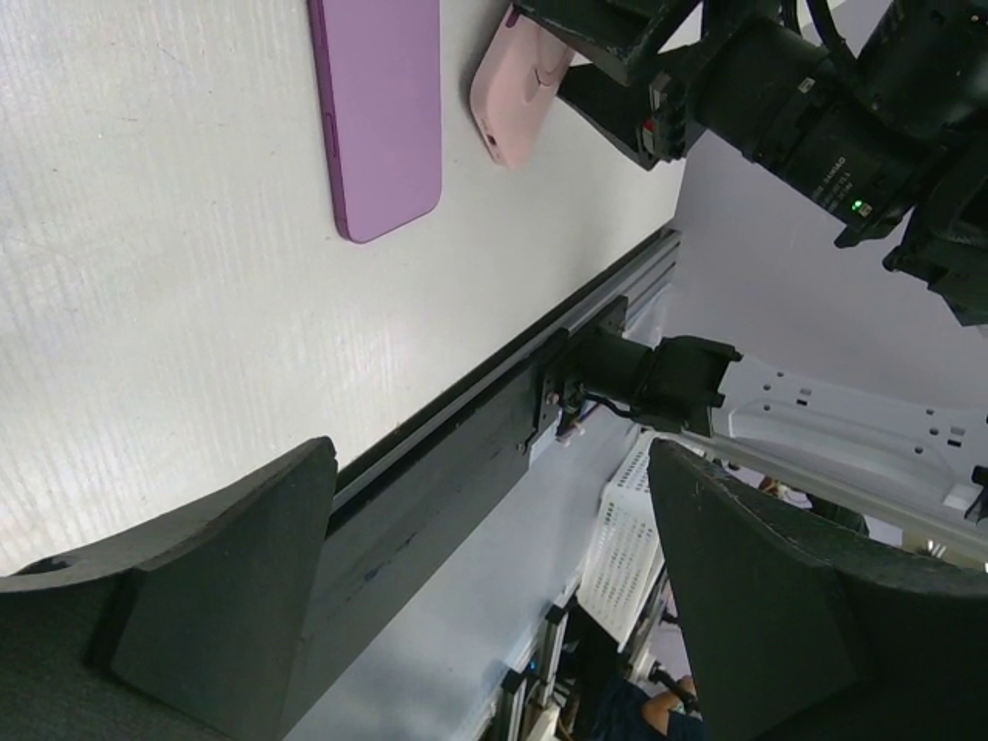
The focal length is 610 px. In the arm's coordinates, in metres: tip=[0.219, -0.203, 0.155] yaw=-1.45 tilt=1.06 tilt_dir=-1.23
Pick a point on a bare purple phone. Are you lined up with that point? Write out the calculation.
Bare purple phone: pixel (375, 45)
Going straight down, the gripper lands at: (134, 300)
Offset right in the image ~ 0.128 m
Offset up in the image ~ 0.057 m
Image right, in the arm's axes = (cos(yaw), sin(yaw)) = (cos(-1.45), sin(-1.45)) = (0.121, -0.993)
Image up, in the arm's axes = (-sin(yaw), cos(yaw)) = (0.993, 0.121)
Move = offset right * image right + offset up * image up = 0.128 * (0.121, -0.993) + 0.057 * (0.993, 0.121) = (0.072, -0.120) m
New position = tip + move = (0.219, -0.203) + (0.072, -0.120) = (0.291, -0.323) m
Distance to move = sqrt(0.072**2 + (-0.120)**2) = 0.140 m
Lined up (within 0.02 m)? 0.140 >= 0.02, so no
